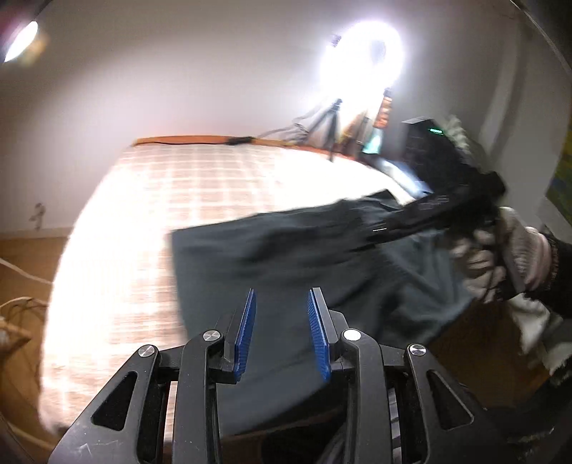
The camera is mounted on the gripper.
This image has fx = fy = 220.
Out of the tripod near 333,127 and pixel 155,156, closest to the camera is pixel 155,156.
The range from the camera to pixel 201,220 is 27 cm.
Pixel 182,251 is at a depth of 21 cm.
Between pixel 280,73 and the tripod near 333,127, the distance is 22 cm.
